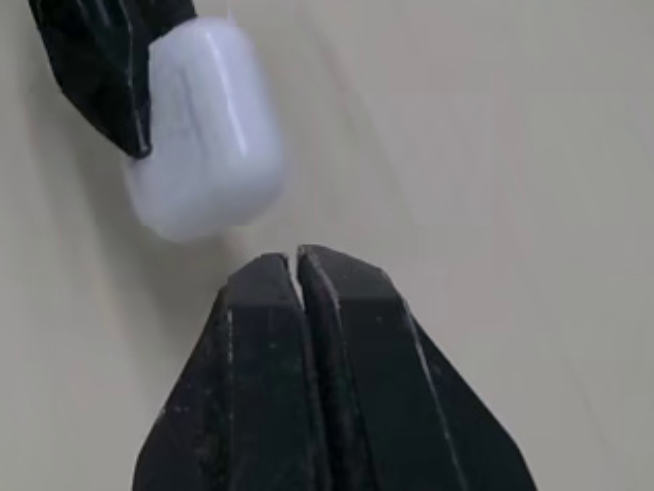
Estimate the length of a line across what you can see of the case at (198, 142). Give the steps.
Physical span ≈ 5.0 cm
Endpoints: (168, 34), (223, 230)
Span in the image = √((223 - 168)² + (230 - 34)²) = 204 px
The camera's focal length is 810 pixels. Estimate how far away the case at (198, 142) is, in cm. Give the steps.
Depth = focal length · physical span / span in the image = 810 · 5.0 / 204 = 19.9 cm
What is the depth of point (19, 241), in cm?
27.3
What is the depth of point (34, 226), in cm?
27.8
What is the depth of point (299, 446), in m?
0.063
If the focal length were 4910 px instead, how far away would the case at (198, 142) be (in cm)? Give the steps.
Depth = focal length · physical span / span in the image = 4910 · 5.0 / 204 = 120.3 cm
